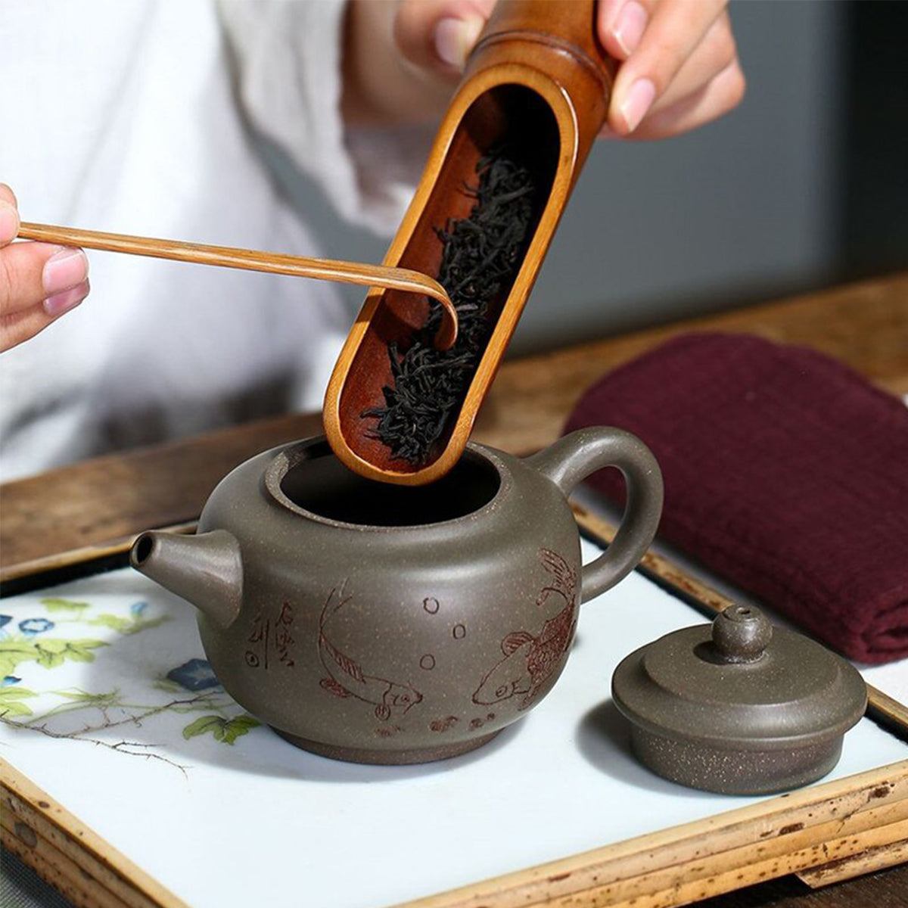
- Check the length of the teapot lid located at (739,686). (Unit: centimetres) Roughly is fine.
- 6 centimeters
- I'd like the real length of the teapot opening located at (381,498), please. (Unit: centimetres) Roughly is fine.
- 6 centimeters
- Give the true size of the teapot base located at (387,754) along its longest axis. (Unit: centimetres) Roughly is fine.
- 6 centimeters
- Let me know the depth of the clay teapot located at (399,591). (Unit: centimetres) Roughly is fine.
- 59 centimeters
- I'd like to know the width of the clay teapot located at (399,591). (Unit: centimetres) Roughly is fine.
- 12 centimeters
